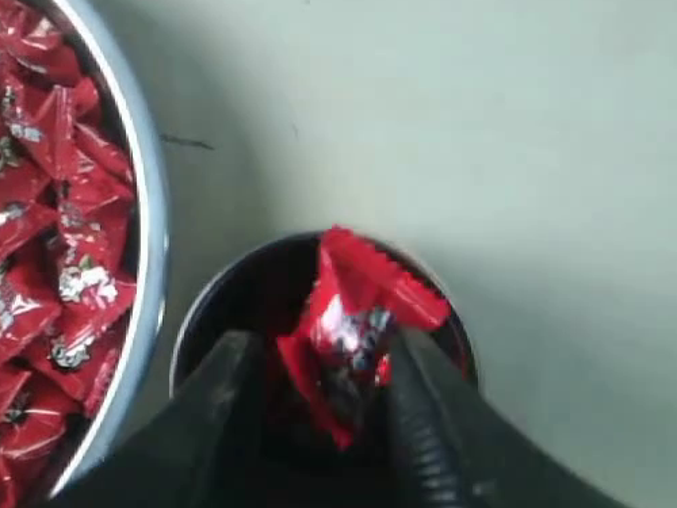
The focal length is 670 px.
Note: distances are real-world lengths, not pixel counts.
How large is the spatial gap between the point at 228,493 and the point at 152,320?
103 millimetres

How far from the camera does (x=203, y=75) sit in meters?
0.226

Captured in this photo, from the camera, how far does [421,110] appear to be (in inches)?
8.78

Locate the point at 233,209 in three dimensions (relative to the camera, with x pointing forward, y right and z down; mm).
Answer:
(224, -35, -15)

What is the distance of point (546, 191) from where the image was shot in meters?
0.221

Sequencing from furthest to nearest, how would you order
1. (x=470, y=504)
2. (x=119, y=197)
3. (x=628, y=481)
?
(x=628, y=481) → (x=119, y=197) → (x=470, y=504)

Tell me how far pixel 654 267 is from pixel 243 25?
159 millimetres

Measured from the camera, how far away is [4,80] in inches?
8.40

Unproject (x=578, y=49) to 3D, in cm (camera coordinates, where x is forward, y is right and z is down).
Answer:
(22.2, 8.1, -6.9)

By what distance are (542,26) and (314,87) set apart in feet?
0.261

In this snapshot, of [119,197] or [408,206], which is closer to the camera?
[119,197]

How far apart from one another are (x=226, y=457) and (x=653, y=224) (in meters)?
0.180

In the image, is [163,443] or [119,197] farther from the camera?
[119,197]

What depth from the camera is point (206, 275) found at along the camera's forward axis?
8.81 inches

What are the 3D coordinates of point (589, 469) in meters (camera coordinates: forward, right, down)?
(0.219, 0.079, 0.067)

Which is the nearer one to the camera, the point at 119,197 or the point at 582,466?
the point at 119,197

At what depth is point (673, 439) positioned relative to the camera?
21.8 centimetres

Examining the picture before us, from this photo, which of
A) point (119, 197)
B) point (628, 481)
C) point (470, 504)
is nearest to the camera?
point (470, 504)

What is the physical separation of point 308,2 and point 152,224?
9.7 centimetres

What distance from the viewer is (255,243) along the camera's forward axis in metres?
0.224

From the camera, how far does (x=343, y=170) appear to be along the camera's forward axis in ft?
0.733

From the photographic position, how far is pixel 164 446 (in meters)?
0.081

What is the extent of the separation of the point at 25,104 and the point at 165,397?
103 millimetres
